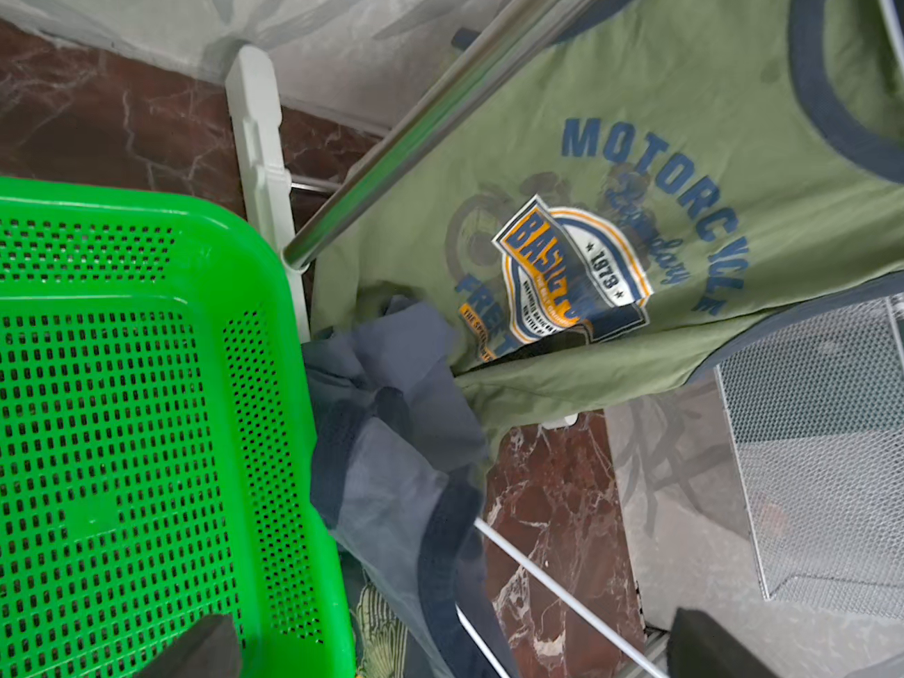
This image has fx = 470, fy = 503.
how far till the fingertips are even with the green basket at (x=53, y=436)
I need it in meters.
0.208
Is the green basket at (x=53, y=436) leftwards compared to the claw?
yes
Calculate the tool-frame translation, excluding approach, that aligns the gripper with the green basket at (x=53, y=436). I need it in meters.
left by 0.276 and down by 0.095
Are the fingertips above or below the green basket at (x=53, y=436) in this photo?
below
